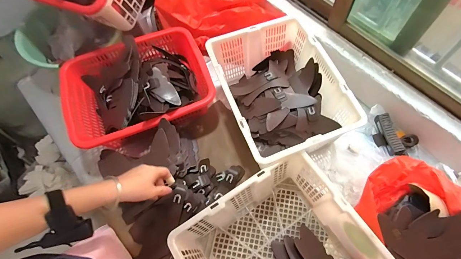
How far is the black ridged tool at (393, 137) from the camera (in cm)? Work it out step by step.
Opposite edges: (374, 117), (412, 147)
Actual size across the view ≈ 14.6 cm
Size in pixels = √((412 - 374)² + (147 - 117)²) = 48 px
Focal length ≈ 250 px
Depth = focal length · actual size / size in pixels = 250 · 14.6 / 48 = 76.0 cm
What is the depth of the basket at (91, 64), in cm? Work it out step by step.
Opposite edges: (62, 115), (205, 61)
Actual size across the view ≈ 45.9 cm
Size in pixels = √((205 - 62)² + (115 - 61)²) = 153 px
Depth = focal length · actual size / size in pixels = 250 · 45.9 / 153 = 75.0 cm
